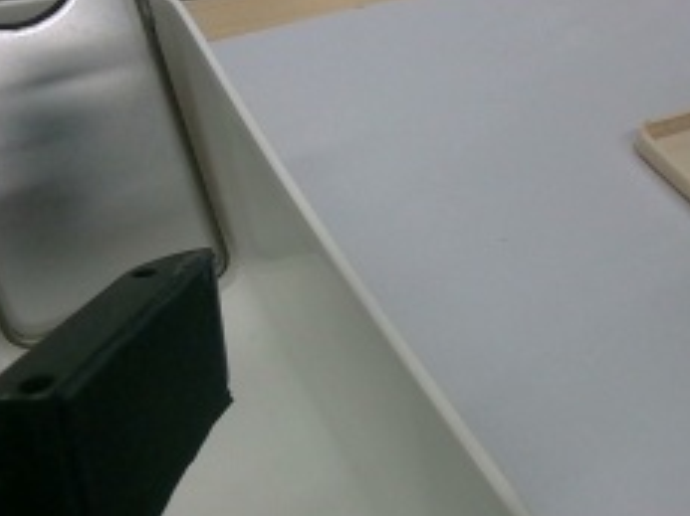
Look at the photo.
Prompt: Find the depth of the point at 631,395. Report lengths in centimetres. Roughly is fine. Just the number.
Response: 23

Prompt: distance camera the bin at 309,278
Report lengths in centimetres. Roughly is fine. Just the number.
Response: 18

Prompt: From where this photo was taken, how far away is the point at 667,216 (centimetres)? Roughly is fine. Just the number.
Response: 30

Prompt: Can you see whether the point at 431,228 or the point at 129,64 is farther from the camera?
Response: point at 431,228

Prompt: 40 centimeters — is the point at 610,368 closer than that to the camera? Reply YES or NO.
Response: YES

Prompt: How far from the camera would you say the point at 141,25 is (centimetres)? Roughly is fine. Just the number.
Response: 24

